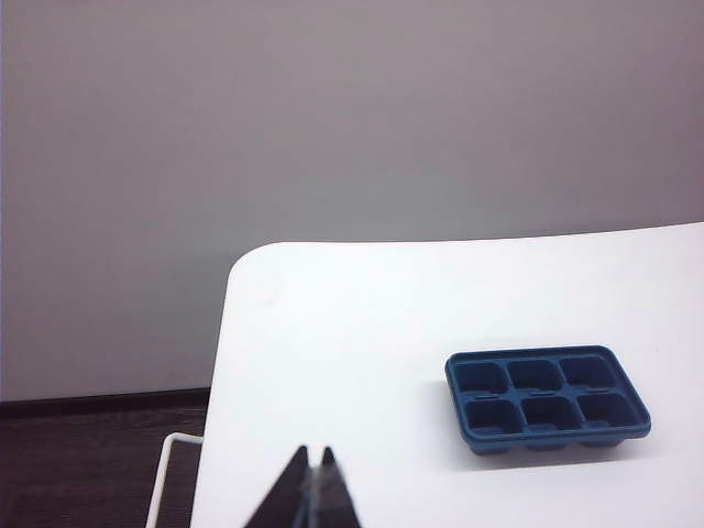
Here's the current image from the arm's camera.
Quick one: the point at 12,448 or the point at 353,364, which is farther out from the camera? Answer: The point at 12,448.
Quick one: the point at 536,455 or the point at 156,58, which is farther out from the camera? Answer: The point at 156,58.
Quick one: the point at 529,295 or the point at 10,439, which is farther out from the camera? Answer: The point at 10,439.
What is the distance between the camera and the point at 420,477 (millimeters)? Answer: About 296 millimetres.
